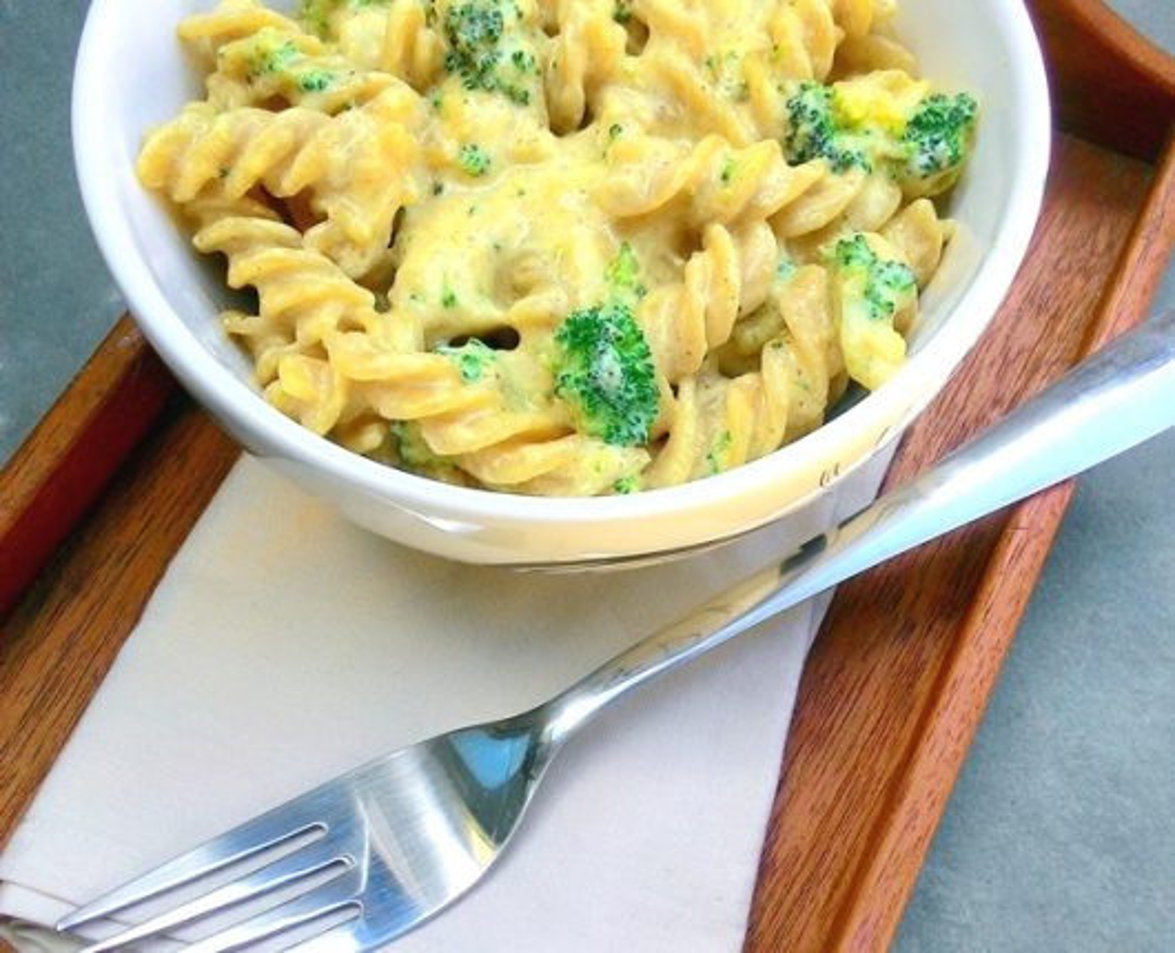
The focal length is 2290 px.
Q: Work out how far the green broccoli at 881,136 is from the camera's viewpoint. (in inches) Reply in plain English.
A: The green broccoli at 881,136 has a depth from the camera of 14.3 inches.
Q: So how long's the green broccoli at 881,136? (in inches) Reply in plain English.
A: The estimate for the length of the green broccoli at 881,136 is 1.1 inches.
